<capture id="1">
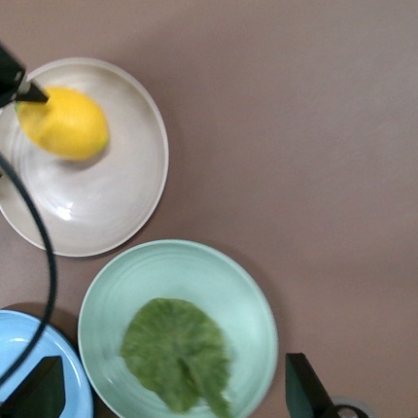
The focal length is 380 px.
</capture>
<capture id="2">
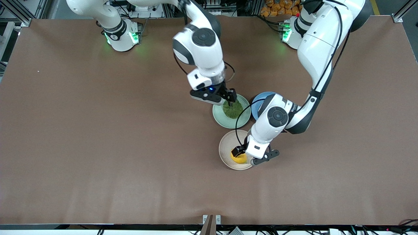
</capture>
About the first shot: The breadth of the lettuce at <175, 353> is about 11.5 centimeters.
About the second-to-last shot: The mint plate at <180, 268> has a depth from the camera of 37.2 centimeters.
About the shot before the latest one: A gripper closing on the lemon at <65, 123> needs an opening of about 6.9 centimeters.
